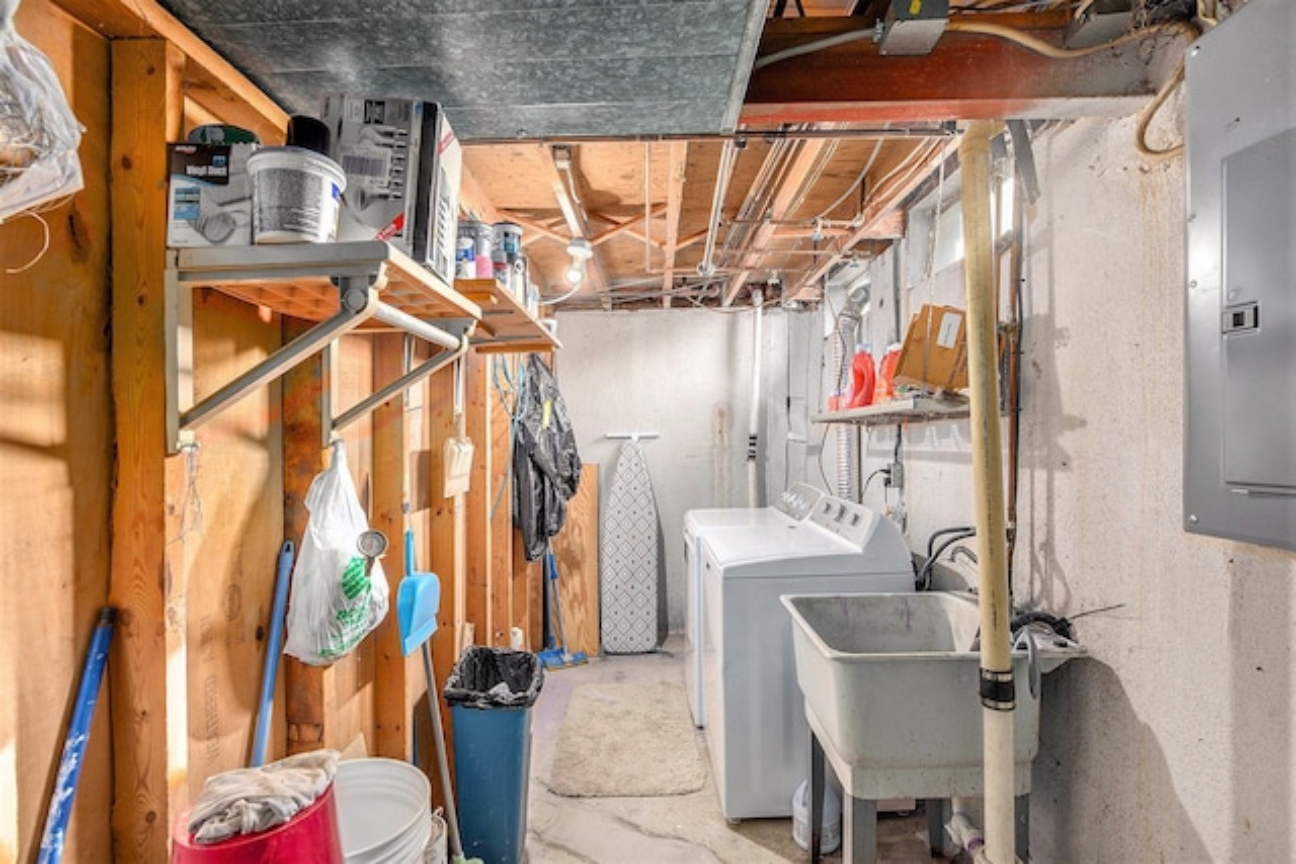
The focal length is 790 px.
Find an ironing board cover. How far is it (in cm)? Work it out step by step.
Position in the image: (628, 559)
Opposite edges: (628, 652), (630, 442)
Apparent size = √((630 − 628)² + (652 − 442)²) = 210 px
Real size ≈ 119.8 cm
Distance = focal length × real size / apparent size = 790 × 119.8 / 210 = 450.7 cm
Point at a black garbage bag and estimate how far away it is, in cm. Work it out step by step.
Position in the image: (541, 460)
Opposite edges: (539, 559), (543, 361)
Apparent size = √((543 − 539)² + (559 − 361)²) = 198 px
Real size ≈ 98.4 cm
Distance = focal length × real size / apparent size = 790 × 98.4 / 198 = 392.6 cm
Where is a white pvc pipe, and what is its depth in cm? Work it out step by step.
Position in the image: (754, 405)
Opposite edges: (752, 506), (758, 290)
Apparent size = √((758 − 752)² + (506 − 290)²) = 216 px
Real size ≈ 127.8 cm
Distance = focal length × real size / apparent size = 790 × 127.8 / 216 = 467.4 cm
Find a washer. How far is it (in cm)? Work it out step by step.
Position in the image: (766, 642)
Opposite edges: (721, 808), (827, 496)
Apparent size = √((827 − 721)² + (808 − 496)²) = 330 px
Real size ≈ 114.1 cm
Distance = focal length × real size / apparent size = 790 × 114.1 / 330 = 273.1 cm
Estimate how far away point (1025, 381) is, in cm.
231.5
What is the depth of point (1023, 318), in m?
2.339
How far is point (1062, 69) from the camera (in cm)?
182.5
